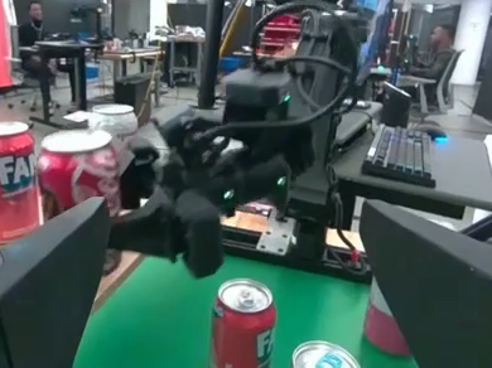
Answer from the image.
From the viewpoint of someone looking back toward the camera, is the cola can at (323, 348) right of the pink-red can at (78, 168)?
A) yes B) no
B)
Which way would a fan aimed from the cola can at (323, 348) at the pink-red can at (78, 168) push the air, right or left as seen by the camera?
A) right B) left
B)
